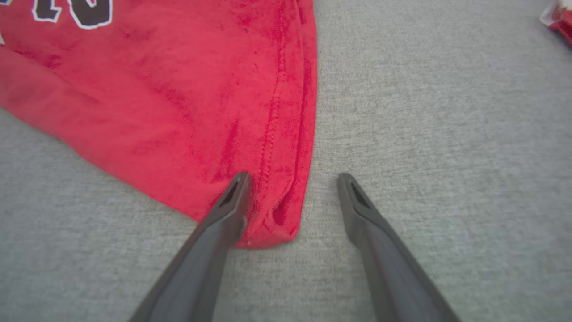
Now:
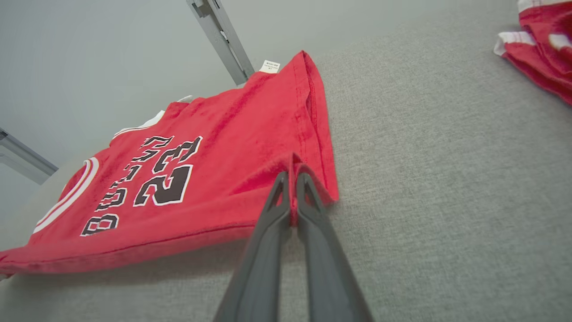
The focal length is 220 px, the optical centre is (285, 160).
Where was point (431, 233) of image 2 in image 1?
[450, 265]
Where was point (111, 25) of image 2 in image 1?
out of view
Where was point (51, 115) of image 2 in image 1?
out of view
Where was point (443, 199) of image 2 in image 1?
[472, 209]
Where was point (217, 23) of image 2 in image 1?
out of view
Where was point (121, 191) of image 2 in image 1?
out of view
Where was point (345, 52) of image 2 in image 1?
out of view
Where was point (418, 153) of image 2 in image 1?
[441, 130]
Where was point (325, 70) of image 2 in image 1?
out of view
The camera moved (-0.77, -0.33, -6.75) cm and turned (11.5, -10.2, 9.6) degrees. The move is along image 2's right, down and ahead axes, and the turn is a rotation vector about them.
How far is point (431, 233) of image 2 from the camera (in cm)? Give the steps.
Same point in image 1: (450, 265)
Lens distortion: small
Corrected for the turn = (450, 265) rotated by (-11.5, 10.2, -9.6) degrees = (578, 310)
Shift in x = 578 − 431 = 147 px
Pixels from centre = 578 − 285 = 293 px
Depth = (focal length × move right − pixels from centre × move ahead) / shift = (220 × (-0.77) − 293 × (-6.75)) / 147 = (-169.4 − (-1977.75)) / 147 = 1808.35 / 147 = 12.3 cm
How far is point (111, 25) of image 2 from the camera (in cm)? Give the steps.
Same point in image 1: out of view, so can't triangulate
Estimated depth ≈ 59.3 cm
